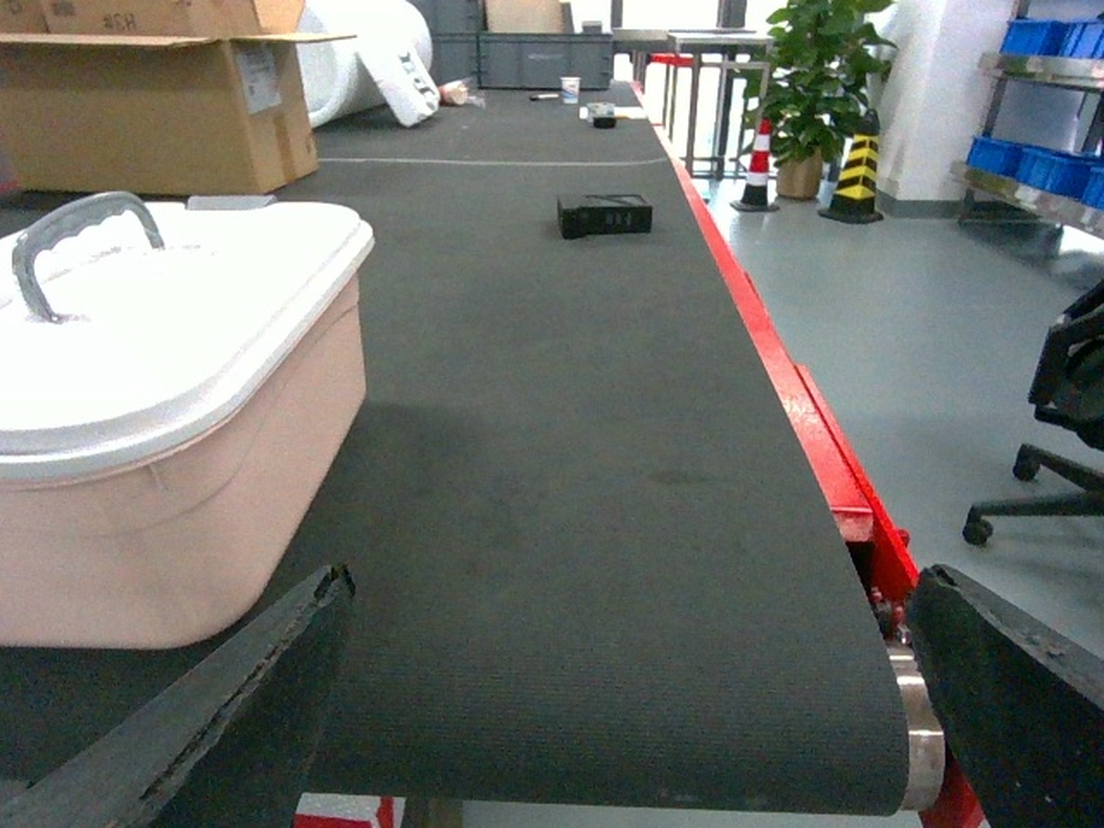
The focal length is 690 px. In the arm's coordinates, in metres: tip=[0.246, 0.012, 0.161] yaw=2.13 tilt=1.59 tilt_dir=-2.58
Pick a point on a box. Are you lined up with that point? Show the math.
Box: pixel (164, 537)
Spot straight below the gripper: below the image
Error right in the image ≈ -0.186 m
Error up in the image ≈ 0.164 m
Image right, in the arm's axes = (cos(yaw), sin(yaw)) = (cos(2.13), sin(2.13)) = (-0.531, 0.848)
Image up, in the arm's axes = (-sin(yaw), cos(yaw)) = (-0.848, -0.531)
Move = error right × image right + error up × image up = -0.186 × (-0.531, 0.848) + 0.164 × (-0.848, -0.531) = (-0.040, -0.245) m
New position = tip + move = (0.246, 0.012) + (-0.040, -0.245) = (0.206, -0.233) m
Length of the move = √((-0.040)² + (-0.245)²) = 0.248 m
Lined up (within 0.02 m)? 0.248 ≥ 0.02, so no
